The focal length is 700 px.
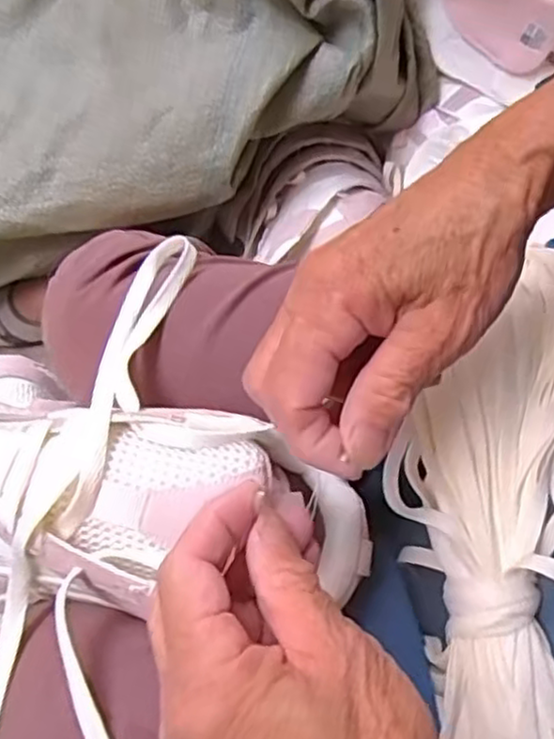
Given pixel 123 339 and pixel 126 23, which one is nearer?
pixel 123 339

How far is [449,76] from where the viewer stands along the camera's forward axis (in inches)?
26.78

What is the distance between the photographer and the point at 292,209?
65.3cm

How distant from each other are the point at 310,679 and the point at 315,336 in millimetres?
101

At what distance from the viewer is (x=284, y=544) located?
0.781 feet

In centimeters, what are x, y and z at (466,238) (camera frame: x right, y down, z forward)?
(6.2, -4.3, 22.2)

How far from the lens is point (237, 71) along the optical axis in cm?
57.0

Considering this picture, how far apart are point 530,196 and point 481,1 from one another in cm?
52.3

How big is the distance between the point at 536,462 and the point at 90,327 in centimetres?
21.6

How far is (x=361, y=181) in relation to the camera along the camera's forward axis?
672 millimetres

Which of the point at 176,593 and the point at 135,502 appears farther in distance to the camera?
the point at 135,502

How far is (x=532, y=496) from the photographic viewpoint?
307mm

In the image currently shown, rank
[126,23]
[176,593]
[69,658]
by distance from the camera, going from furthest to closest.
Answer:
1. [126,23]
2. [69,658]
3. [176,593]

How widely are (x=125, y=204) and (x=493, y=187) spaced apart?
0.431 meters

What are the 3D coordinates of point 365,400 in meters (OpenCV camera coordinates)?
(0.030, 0.010, 0.234)

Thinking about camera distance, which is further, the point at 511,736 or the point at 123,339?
the point at 123,339

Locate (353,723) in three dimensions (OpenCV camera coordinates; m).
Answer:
(0.021, 0.095, 0.192)

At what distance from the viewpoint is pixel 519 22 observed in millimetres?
643

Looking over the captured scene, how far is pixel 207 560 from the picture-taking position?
22.0cm

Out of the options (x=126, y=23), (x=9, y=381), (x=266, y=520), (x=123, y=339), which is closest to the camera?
(x=266, y=520)

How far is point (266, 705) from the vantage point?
0.191 meters

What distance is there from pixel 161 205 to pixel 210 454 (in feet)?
1.176

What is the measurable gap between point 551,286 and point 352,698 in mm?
230
